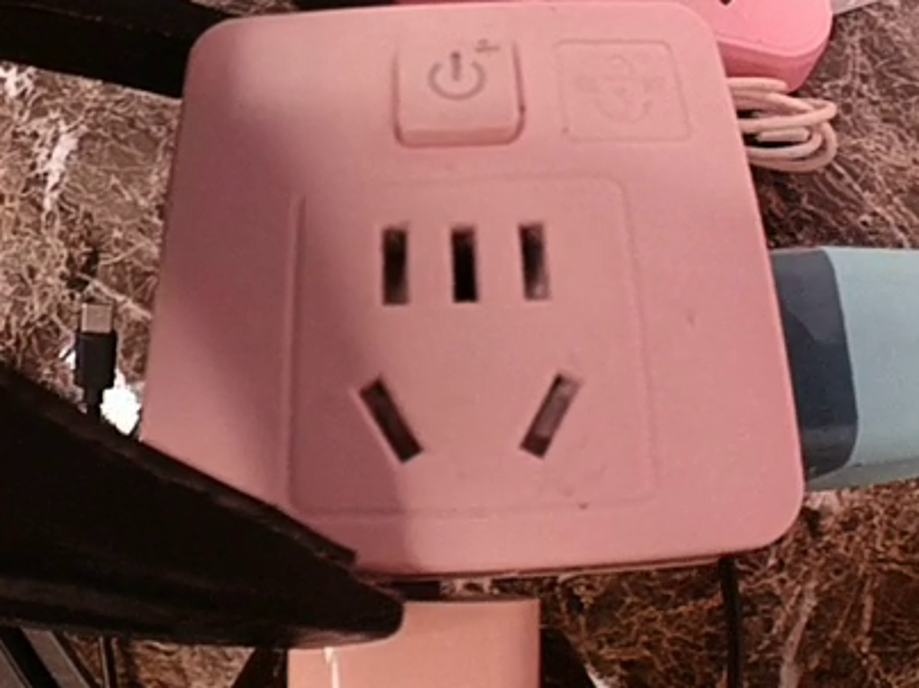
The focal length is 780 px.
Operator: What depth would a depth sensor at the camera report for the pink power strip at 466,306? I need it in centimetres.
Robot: ~6.8 cm.
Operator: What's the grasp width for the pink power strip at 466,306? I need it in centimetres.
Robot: ~5.7 cm.
